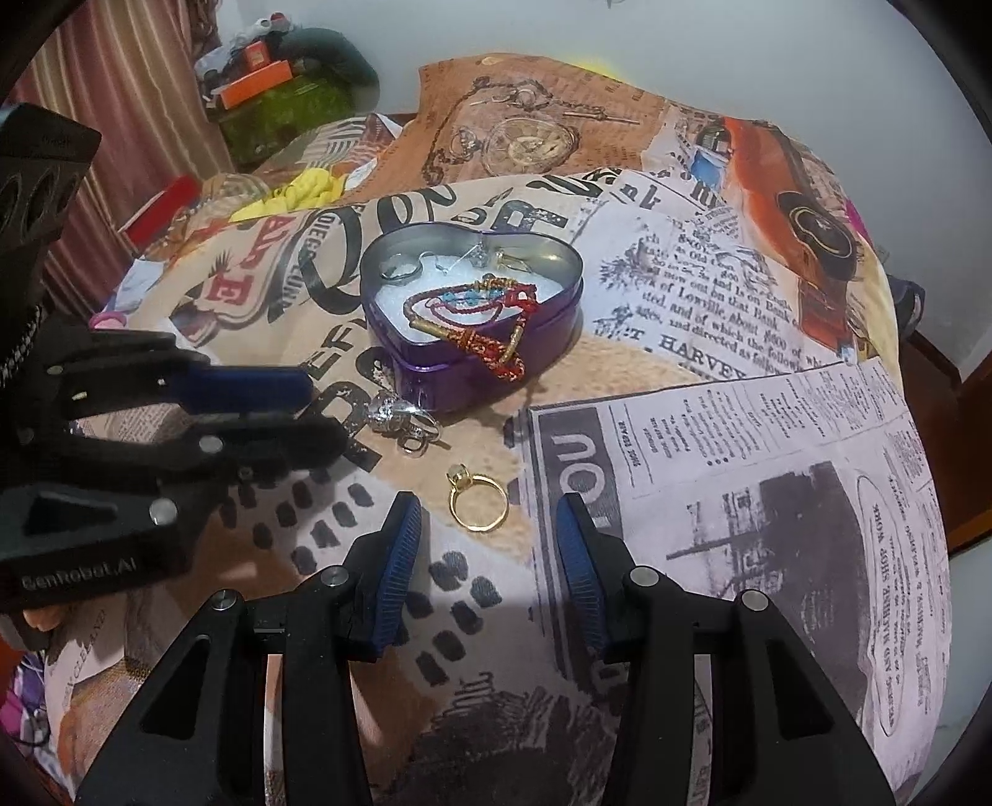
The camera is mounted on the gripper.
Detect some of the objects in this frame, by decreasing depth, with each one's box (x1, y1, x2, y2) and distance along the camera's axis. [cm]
yellow cloth: [229, 167, 346, 223]; 48.2 cm
silver ring: [379, 254, 423, 283]; 16.8 cm
silver ring: [367, 390, 442, 456]; 14.3 cm
gold ring: [447, 464, 510, 533]; 13.2 cm
red beaded bracelet: [403, 273, 539, 381]; 11.6 cm

